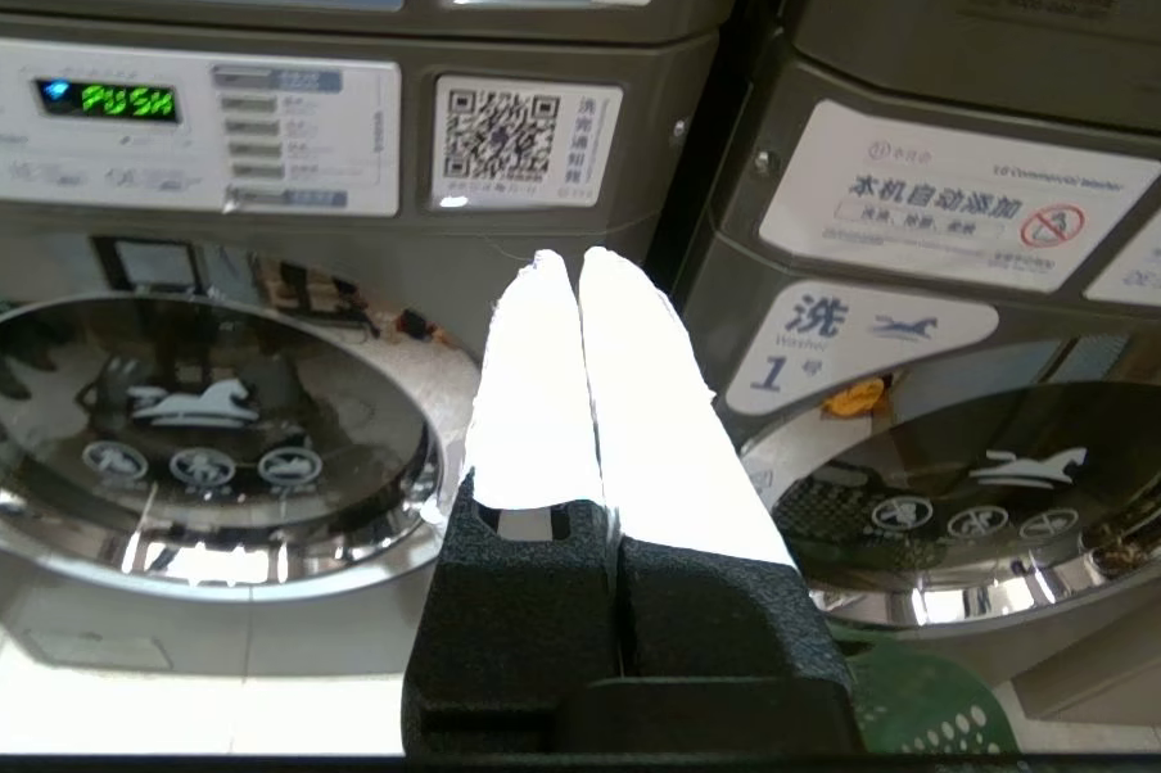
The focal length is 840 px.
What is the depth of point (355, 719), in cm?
110.6
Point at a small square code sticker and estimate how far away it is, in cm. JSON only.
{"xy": [523, 132], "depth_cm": 46.3}
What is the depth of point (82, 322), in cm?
58.2
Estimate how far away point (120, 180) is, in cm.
46.4
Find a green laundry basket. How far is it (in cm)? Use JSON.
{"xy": [929, 710], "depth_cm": 99.3}
